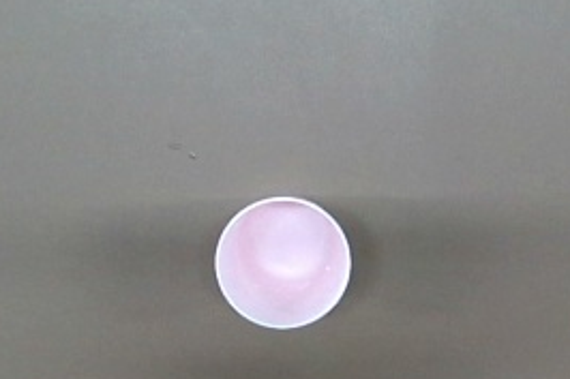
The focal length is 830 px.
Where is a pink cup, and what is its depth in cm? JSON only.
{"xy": [283, 258], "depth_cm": 54.6}
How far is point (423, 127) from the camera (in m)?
0.535
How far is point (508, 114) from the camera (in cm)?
53.3
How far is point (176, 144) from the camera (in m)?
0.535
